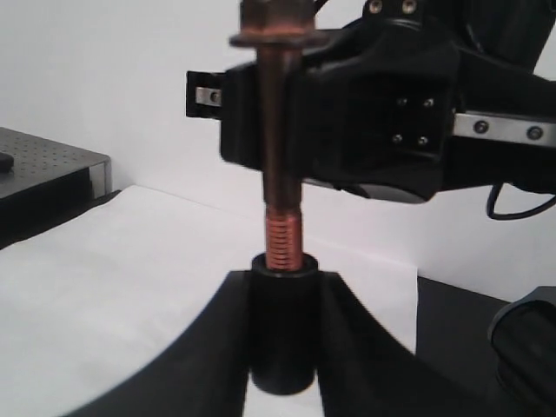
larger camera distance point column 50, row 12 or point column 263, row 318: point column 50, row 12
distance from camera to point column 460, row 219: 72.7 cm
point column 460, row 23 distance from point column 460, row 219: 61.6 cm
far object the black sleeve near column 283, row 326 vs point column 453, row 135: point column 453, row 135
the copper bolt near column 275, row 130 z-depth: 9.4 cm
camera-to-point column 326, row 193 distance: 77.7 cm
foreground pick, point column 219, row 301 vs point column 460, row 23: point column 219, row 301
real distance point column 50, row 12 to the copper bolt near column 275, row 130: 86.9 cm
